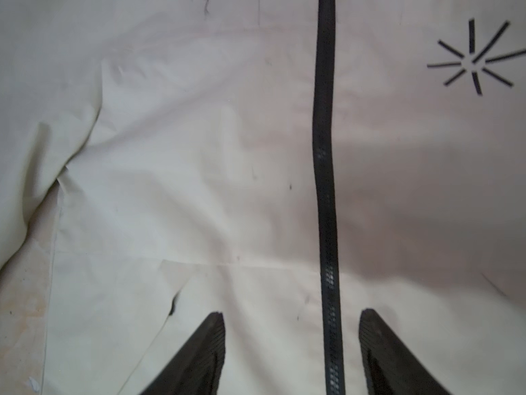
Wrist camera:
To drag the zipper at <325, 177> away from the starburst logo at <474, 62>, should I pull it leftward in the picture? yes
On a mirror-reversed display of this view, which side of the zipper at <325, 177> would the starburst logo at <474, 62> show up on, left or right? left
